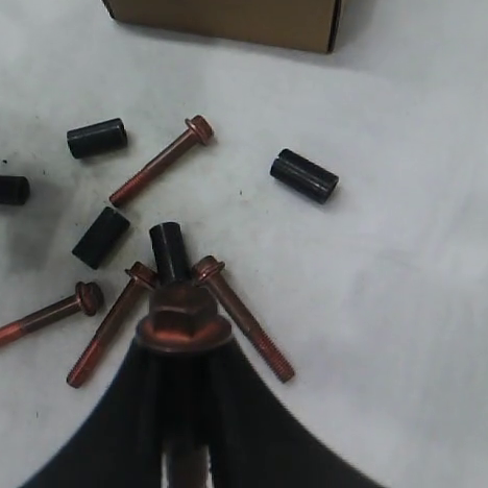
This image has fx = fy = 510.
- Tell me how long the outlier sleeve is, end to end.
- About 3.6 cm
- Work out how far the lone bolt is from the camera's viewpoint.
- About 30.5 cm
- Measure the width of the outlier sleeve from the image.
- About 1.8 cm
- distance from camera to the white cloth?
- About 25.7 cm
